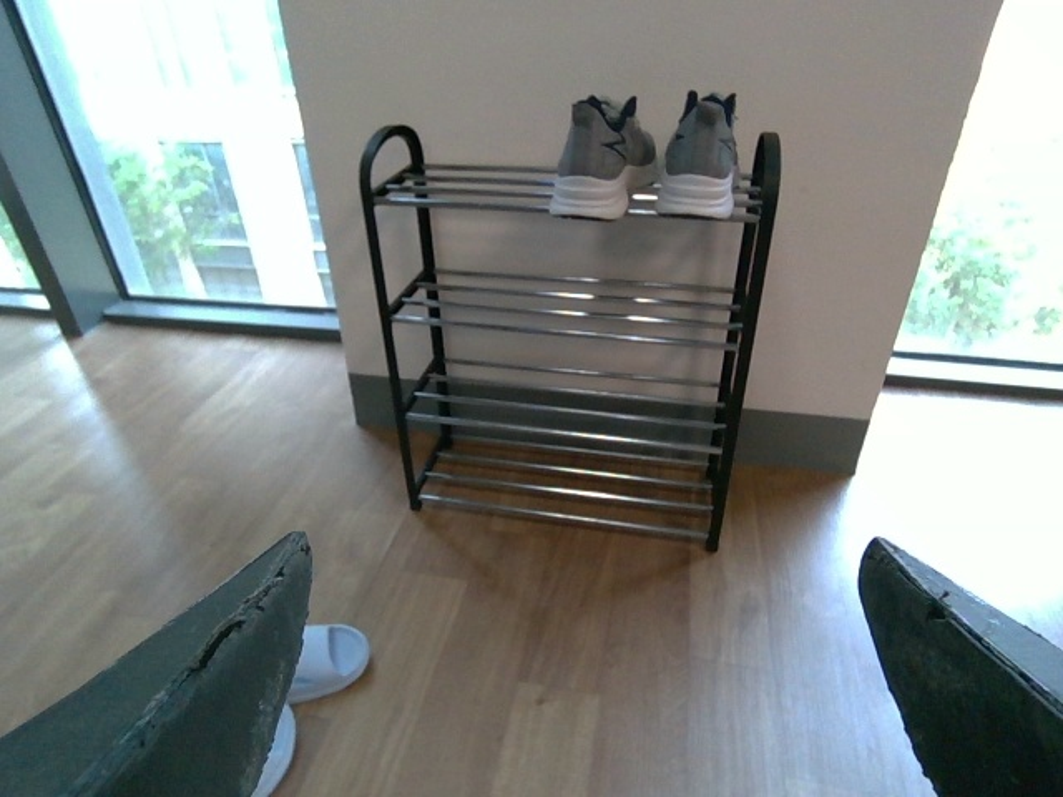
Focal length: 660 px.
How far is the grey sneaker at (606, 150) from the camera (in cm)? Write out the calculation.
Actual span ≈ 12.2 cm
Edges: (600, 217), (611, 103)
Span in the image = √((611 - 600)² + (217 - 103)²) = 115 px
Depth = focal length · actual span / span in the image = 660 · 12.2 / 115 = 70.0 cm
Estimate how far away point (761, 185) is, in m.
0.725
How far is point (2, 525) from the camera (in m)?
1.103
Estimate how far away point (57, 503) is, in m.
1.149
